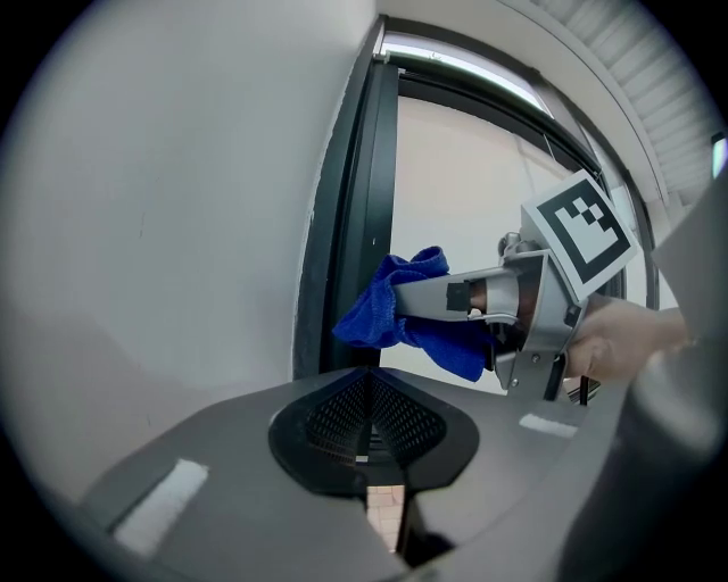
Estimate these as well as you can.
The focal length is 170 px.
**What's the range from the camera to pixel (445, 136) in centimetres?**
~30.0 cm.

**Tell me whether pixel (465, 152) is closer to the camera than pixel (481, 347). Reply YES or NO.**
NO.

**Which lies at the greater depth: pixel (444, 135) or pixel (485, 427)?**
Pixel (444, 135).

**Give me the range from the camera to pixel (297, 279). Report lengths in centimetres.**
~18.0 cm.

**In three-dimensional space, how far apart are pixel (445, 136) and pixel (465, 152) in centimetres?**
~6.0 cm.

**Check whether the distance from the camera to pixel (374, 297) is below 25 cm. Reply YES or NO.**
YES.

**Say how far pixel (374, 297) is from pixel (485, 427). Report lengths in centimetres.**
~11.2 cm.

